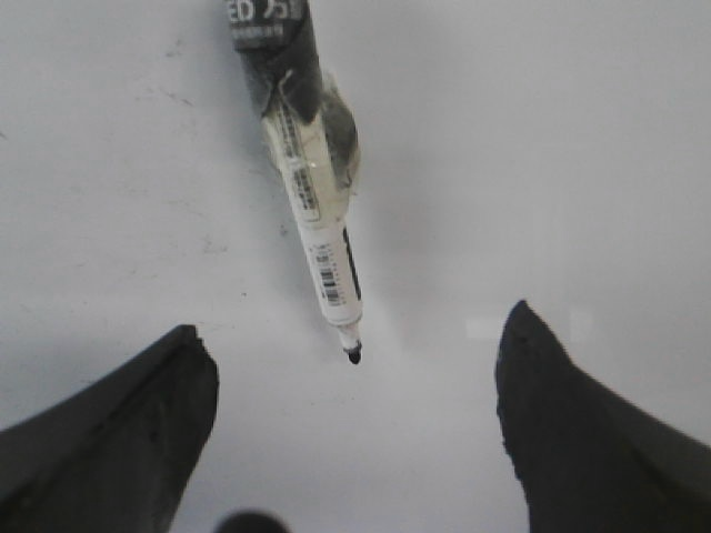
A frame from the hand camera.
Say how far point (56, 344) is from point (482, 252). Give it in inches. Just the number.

6.4

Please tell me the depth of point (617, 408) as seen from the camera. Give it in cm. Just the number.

8.2

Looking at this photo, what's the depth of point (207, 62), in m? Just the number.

0.164

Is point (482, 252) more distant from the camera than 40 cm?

No

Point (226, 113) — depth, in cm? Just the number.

17.1

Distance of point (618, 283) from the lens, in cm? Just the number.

20.9

